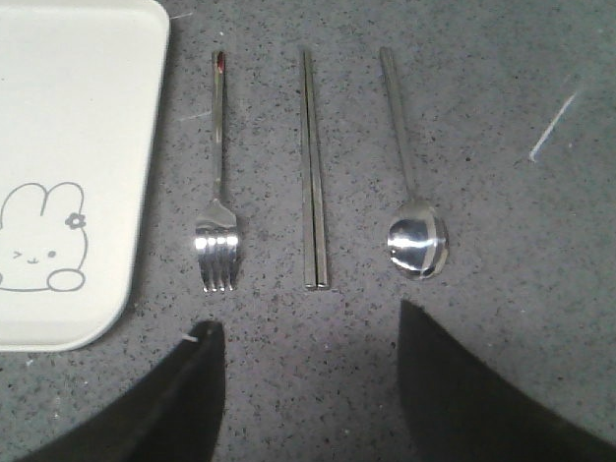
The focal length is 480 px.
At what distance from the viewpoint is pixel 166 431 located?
0.076 m

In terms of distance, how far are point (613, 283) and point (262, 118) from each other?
0.243 metres

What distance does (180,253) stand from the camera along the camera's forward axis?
290 mm

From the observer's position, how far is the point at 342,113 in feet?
1.114

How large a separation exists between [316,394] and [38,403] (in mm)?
143

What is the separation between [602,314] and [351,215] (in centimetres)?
15.5

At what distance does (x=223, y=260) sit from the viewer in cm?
28.9

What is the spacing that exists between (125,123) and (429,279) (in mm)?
223

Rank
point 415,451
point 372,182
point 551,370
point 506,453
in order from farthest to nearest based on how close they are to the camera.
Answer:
point 372,182 → point 551,370 → point 415,451 → point 506,453

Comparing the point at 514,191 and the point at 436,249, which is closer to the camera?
the point at 436,249

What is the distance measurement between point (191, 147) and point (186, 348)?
24.4cm

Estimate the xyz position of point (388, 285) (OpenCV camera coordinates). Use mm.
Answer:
(47, 32, 286)

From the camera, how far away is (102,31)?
0.361 m

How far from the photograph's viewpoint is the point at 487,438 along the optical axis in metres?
0.068

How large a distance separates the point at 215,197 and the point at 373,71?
154 millimetres

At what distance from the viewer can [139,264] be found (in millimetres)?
285

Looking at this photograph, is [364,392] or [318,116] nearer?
[364,392]

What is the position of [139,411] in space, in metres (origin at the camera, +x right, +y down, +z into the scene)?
(-0.026, 0.028, 0.076)

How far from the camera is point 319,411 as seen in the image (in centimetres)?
25.5

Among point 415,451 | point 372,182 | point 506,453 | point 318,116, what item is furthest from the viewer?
point 318,116

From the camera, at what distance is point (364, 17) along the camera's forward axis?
1.254ft

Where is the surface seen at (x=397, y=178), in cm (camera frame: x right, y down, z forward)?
(5.8, -3.5, 31.8)

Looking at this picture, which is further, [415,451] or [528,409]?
[415,451]
